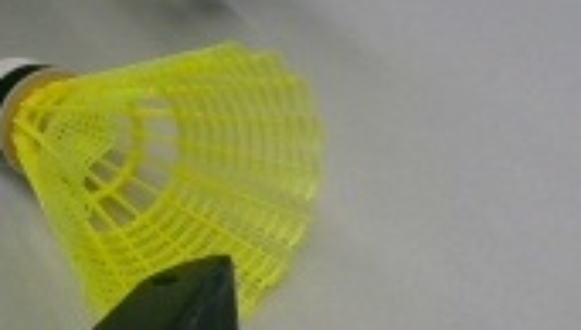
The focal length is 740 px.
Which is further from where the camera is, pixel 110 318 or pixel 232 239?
pixel 232 239

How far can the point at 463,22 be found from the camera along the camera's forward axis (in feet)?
0.968

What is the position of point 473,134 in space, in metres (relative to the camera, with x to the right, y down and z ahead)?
(0.061, -0.010, 0.241)

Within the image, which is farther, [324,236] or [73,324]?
[324,236]

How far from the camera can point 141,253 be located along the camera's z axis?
17.9 centimetres

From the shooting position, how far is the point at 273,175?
0.591 ft

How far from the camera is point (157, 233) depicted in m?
0.184

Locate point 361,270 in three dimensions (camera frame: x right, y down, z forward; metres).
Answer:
(0.019, 0.027, 0.189)

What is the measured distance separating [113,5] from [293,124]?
0.113 meters

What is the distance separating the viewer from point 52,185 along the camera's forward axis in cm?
16.2

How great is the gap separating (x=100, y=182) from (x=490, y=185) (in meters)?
0.111

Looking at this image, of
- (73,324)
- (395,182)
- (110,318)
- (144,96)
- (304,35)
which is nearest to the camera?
(110,318)

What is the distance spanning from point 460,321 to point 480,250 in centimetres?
2.8

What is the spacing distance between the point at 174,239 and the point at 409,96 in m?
0.104

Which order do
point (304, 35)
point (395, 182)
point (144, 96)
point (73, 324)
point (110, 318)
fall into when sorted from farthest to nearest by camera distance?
point (304, 35), point (395, 182), point (144, 96), point (73, 324), point (110, 318)

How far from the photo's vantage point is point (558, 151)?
241 millimetres

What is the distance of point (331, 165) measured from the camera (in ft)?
0.716

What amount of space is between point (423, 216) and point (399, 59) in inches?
3.10

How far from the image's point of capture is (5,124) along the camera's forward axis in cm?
17.7

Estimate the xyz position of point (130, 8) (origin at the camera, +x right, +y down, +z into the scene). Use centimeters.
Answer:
(-5.0, -5.0, 26.2)

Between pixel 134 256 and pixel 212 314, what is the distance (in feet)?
0.315

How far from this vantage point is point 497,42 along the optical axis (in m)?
0.288

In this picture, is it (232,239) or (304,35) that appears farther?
(304,35)
